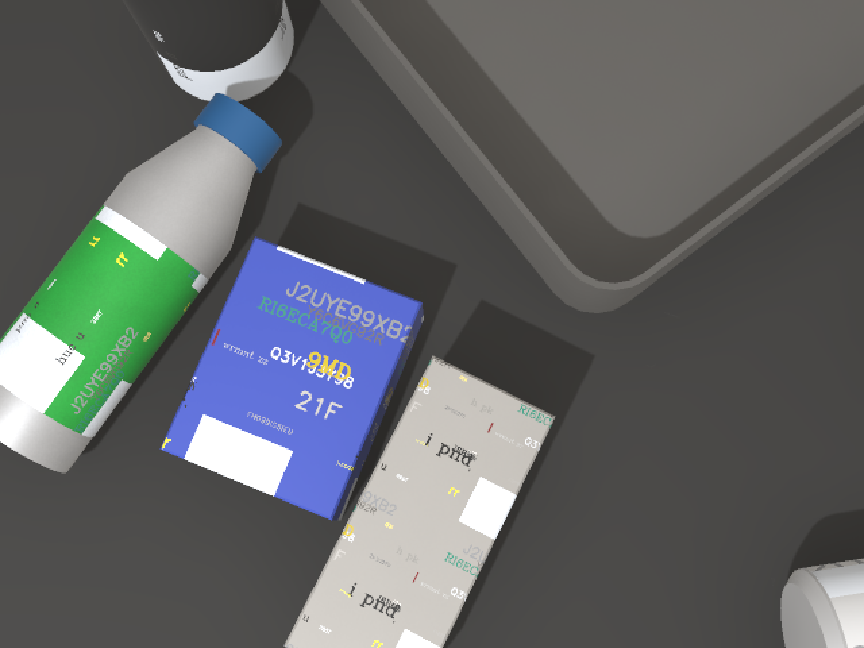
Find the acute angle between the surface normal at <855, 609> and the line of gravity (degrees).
31°
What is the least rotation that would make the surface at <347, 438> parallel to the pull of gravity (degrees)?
90°
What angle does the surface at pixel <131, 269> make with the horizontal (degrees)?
17°
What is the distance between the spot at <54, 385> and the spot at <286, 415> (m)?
0.077 m
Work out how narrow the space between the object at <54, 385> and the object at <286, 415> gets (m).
0.009 m
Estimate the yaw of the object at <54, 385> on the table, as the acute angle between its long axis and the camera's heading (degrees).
37°
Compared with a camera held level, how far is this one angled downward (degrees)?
80°
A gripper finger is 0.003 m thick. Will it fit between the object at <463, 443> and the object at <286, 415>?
yes
